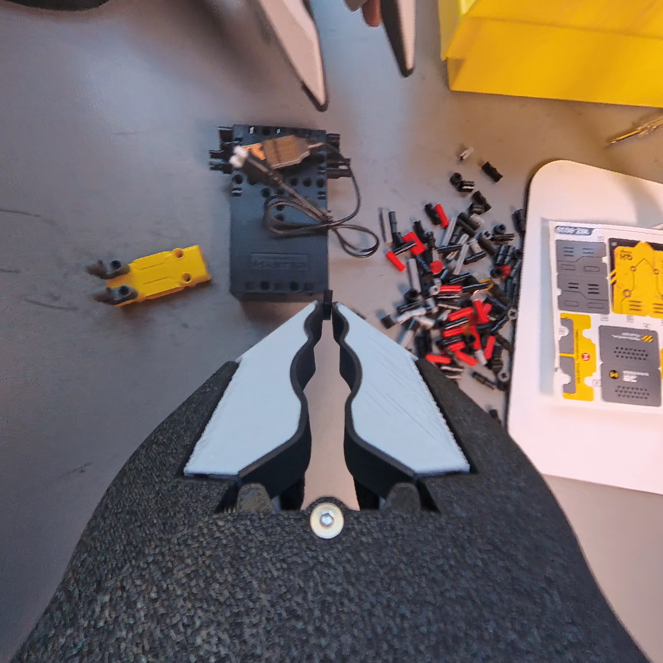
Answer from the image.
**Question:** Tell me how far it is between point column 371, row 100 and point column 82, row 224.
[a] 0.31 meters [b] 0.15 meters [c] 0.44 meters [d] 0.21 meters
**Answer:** d

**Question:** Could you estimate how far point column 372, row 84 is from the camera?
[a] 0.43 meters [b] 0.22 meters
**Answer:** b

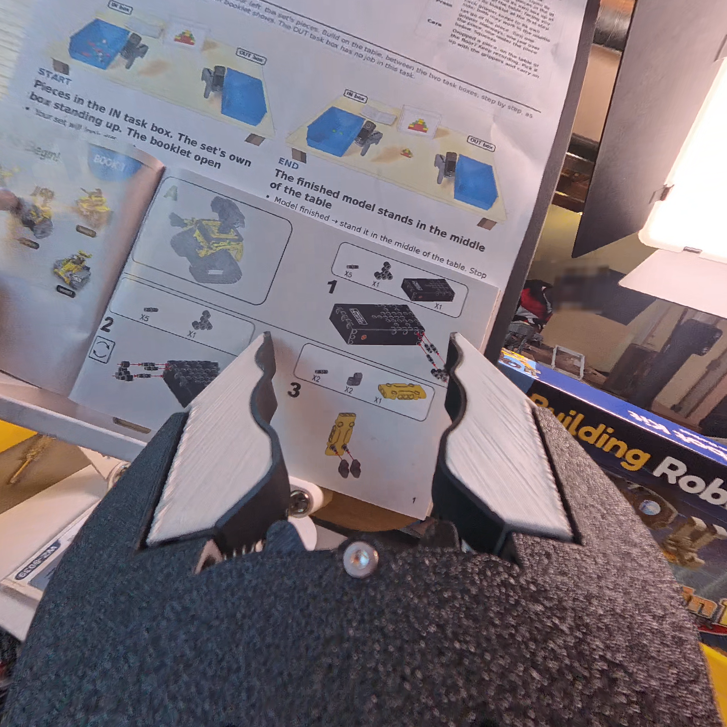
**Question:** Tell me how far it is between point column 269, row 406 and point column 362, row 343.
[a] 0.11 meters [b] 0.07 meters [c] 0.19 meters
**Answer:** b

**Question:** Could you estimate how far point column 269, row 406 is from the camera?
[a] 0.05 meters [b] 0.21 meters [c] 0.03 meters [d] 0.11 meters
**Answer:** d

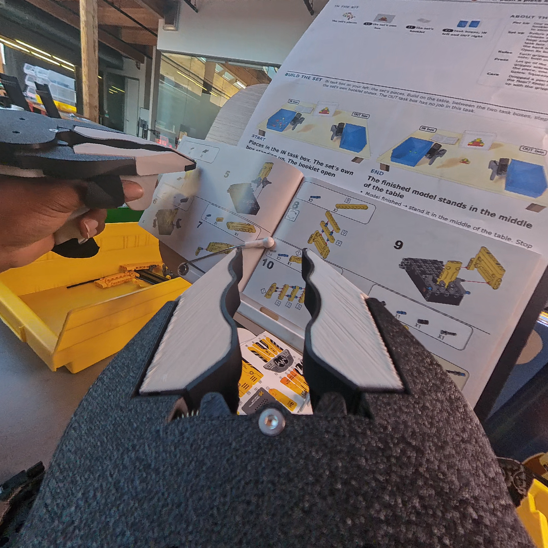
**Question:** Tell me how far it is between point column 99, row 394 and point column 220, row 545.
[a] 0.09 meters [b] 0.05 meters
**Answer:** b

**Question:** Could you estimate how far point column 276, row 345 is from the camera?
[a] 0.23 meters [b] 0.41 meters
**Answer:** b

